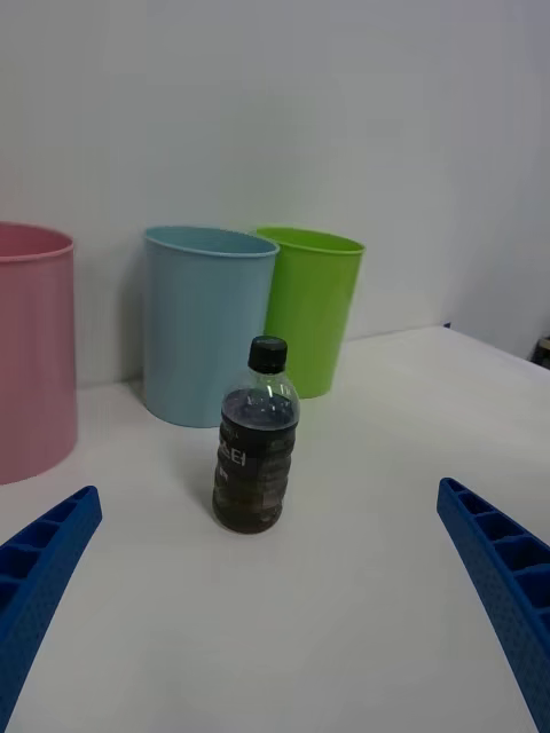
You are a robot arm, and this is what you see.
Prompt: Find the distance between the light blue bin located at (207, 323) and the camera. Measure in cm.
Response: I'd say 50.3 cm.

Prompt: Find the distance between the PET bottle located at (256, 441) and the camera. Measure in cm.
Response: I'd say 37.3 cm.

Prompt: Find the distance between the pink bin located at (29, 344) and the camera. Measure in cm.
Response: I'd say 39.4 cm.

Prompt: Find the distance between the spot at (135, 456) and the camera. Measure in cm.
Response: I'd say 50.2 cm.

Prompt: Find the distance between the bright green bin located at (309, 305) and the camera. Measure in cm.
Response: I'd say 60.0 cm.

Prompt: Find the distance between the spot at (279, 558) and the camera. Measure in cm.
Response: I'd say 39.7 cm.

